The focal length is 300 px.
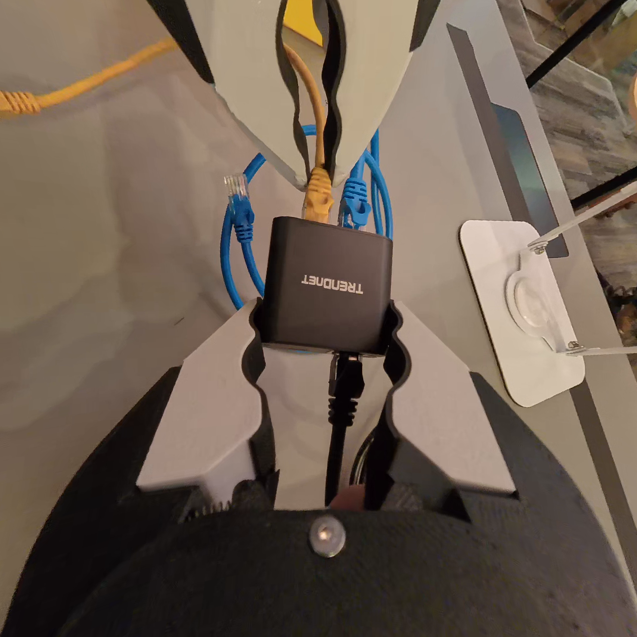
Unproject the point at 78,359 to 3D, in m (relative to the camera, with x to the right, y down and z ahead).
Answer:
(-0.140, 0.025, 0.179)

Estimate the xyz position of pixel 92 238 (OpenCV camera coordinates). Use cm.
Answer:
(-14.4, -5.1, 19.9)

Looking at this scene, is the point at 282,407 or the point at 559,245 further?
the point at 559,245

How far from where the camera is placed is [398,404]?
0.255 feet

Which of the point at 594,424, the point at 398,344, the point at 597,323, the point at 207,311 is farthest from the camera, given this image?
the point at 597,323

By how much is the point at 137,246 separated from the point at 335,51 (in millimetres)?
173

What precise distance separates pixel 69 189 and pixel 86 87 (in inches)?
2.97

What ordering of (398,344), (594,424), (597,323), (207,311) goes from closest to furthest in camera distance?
(398,344) → (207,311) → (594,424) → (597,323)

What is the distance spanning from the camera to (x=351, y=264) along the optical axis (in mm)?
121

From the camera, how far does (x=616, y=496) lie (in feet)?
1.165

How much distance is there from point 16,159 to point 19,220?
0.041 metres

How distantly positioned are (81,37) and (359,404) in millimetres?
343

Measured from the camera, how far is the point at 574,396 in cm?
37.0

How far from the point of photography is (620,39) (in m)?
2.641

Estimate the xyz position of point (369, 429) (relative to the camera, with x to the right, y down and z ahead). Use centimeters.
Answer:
(4.3, 9.2, 24.3)

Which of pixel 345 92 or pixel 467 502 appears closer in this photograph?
pixel 467 502

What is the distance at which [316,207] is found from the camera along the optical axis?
12.9cm

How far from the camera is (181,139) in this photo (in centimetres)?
24.2

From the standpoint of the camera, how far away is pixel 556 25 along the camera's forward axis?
275.7cm

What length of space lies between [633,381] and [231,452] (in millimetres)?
627

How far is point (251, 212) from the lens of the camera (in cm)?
17.7

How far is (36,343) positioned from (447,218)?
383 millimetres

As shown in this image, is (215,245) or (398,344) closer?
(398,344)
